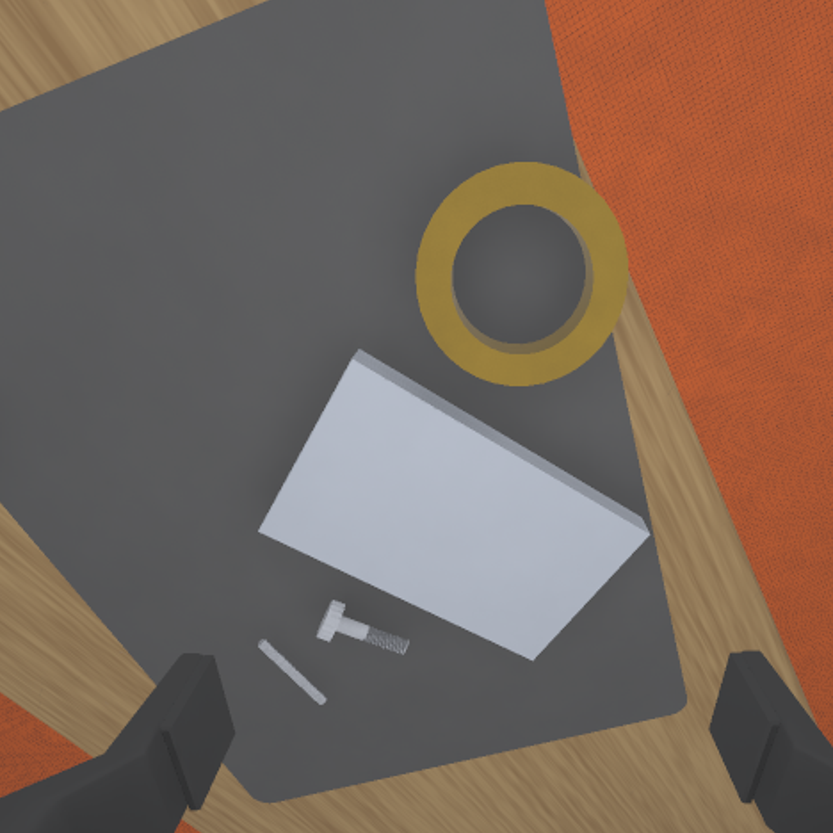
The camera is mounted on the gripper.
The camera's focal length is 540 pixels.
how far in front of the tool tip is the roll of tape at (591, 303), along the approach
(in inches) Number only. 9
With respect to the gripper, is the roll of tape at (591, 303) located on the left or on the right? right
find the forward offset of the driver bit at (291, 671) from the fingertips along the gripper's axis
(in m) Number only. 0.25
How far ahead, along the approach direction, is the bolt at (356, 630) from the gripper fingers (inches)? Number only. 9
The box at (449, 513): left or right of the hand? left
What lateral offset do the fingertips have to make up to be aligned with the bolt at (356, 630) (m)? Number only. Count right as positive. -0.09
